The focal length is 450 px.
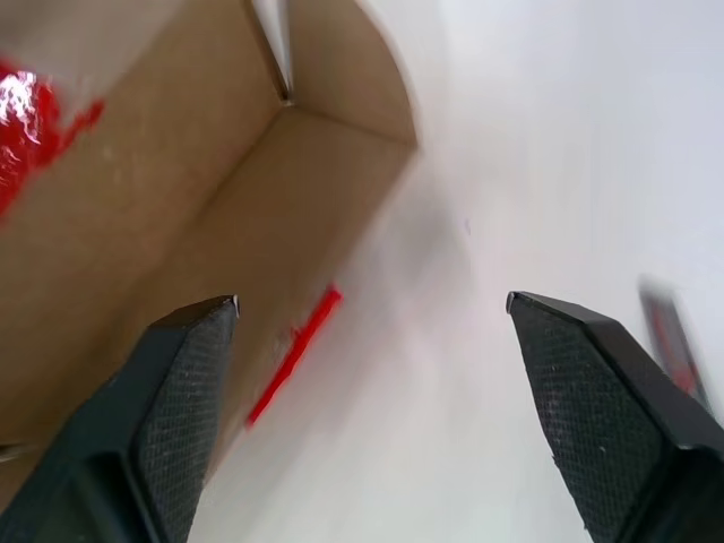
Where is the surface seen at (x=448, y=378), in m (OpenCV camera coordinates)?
(0.033, 0.037, 0.145)

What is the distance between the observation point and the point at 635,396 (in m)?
0.062

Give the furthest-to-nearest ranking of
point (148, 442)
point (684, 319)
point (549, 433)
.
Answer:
point (684, 319) → point (549, 433) → point (148, 442)

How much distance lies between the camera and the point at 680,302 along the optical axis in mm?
143

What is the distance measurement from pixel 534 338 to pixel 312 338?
0.276ft

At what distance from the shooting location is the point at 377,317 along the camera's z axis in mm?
157

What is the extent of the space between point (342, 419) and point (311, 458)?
0.016m

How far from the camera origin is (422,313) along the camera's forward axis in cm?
15.5

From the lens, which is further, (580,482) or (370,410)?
(370,410)

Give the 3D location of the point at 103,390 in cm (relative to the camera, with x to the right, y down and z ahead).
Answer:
(-3.4, 1.8, 6.2)

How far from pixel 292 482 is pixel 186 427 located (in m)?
0.085

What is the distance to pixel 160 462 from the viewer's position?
62mm

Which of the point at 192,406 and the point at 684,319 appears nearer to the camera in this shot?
the point at 192,406

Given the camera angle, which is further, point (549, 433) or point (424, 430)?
point (424, 430)

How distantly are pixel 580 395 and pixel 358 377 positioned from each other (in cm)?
8.7

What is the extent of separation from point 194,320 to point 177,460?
0.076 ft

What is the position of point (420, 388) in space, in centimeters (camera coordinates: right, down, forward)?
(2.3, 4.0, 14.7)

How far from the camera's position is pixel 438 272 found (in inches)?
6.29

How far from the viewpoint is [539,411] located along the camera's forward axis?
88mm

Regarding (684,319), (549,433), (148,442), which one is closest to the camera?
(148,442)

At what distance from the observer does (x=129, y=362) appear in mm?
67

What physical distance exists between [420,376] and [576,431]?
7.6 centimetres

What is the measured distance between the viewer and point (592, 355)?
71 millimetres
